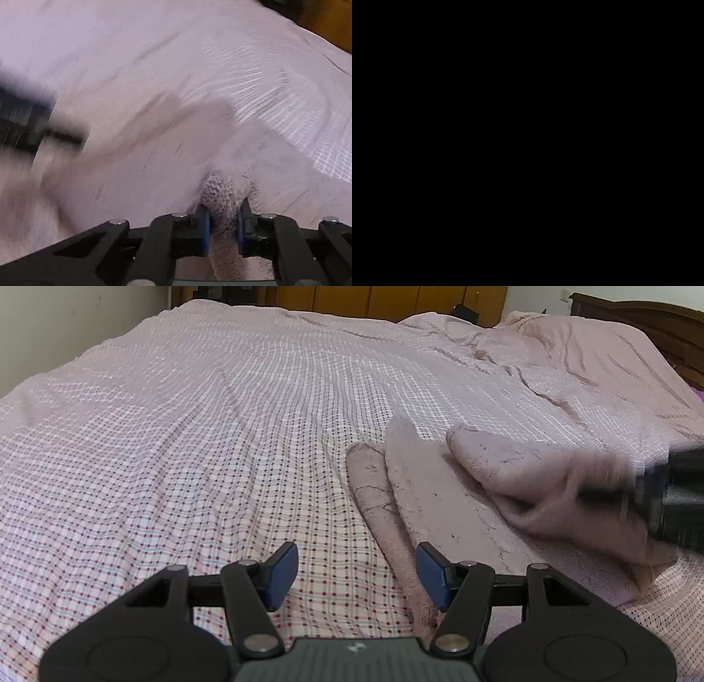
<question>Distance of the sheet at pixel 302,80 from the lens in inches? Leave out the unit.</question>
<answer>21.2</answer>
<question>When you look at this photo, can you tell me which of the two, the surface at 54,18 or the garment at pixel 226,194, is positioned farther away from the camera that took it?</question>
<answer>surface at 54,18</answer>
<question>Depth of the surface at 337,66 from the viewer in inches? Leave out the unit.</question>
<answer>30.2</answer>
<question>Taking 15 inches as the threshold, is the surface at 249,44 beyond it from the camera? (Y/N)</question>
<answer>Y</answer>
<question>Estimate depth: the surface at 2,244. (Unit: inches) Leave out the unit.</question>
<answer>6.4</answer>
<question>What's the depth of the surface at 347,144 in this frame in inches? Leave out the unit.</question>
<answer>15.1</answer>
